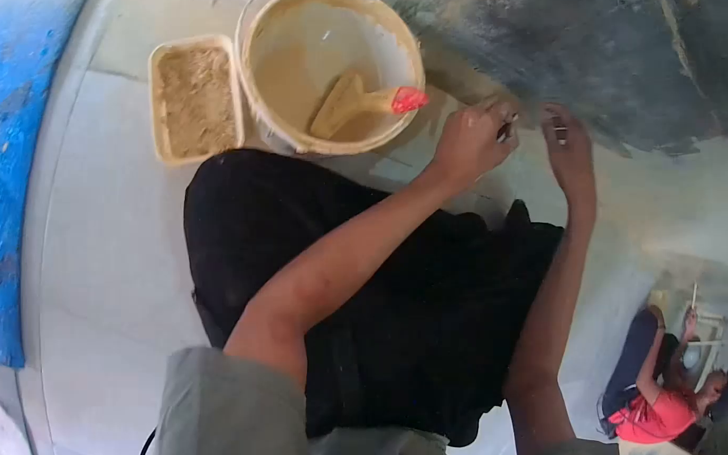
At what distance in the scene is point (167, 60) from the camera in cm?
33.9

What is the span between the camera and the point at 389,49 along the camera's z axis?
0.35 metres

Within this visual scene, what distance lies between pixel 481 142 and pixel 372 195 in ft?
0.46

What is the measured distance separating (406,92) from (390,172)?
7.70 inches

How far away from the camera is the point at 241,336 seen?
24.8 centimetres

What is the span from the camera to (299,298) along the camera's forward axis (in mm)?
276

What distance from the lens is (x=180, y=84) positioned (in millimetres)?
363

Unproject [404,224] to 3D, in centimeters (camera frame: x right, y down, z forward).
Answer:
(4.4, -0.3, 34.8)

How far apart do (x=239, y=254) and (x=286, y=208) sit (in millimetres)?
65

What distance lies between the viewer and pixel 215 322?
0.31 m

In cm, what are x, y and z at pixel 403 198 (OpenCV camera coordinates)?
(4.4, -3.1, 35.7)

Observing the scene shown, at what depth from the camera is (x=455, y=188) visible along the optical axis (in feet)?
1.15

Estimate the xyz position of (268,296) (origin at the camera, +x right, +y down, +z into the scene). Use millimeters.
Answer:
(-84, 63, 280)

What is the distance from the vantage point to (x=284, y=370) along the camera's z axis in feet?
0.70

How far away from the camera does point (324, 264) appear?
302mm
